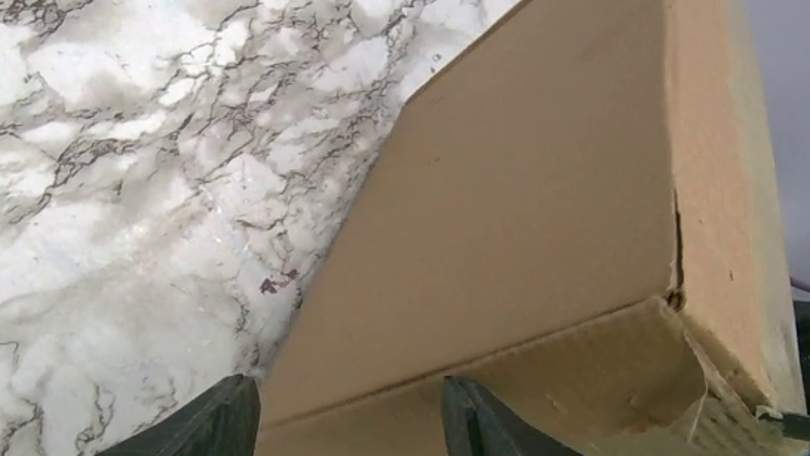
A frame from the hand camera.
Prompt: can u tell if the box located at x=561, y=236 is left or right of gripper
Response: It's right for the box.

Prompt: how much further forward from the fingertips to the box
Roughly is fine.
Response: Still 31 mm.

